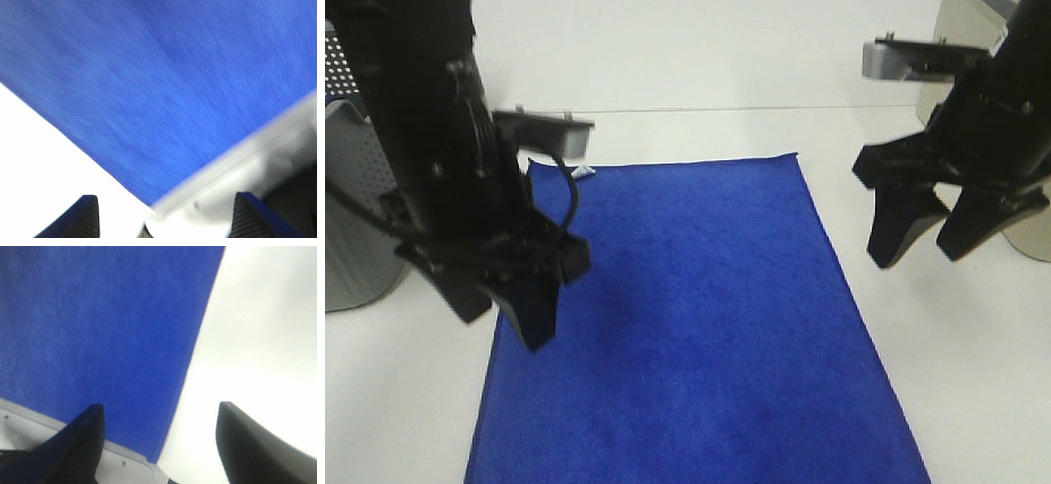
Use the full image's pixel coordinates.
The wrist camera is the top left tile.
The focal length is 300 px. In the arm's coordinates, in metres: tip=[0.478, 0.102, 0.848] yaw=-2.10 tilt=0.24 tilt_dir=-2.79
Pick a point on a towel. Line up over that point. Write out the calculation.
Towel: pixel (154, 87)
Going straight down, the gripper lands at: (134, 101)
Offset right in the image ≈ 0.014 m
Offset up in the image ≈ 0.009 m
Image right, in the arm's axes = (cos(yaw), sin(yaw)) = (cos(-2.10), sin(-2.10)) = (-0.505, -0.863)
Image up, in the arm's axes = (-sin(yaw), cos(yaw)) = (0.863, -0.505)
Move = offset right * image right + offset up * image up = 0.014 * (-0.505, -0.863) + 0.009 * (0.863, -0.505) = (0.001, -0.017) m
Target = tip + move = (0.478, 0.102) + (0.001, -0.017) = (0.479, 0.085) m
Distance to move = sqrt(0.001^2 + (-0.017)^2) = 0.017 m
Lined up already (within 0.02 m)? 0.017 < 0.02, so yes
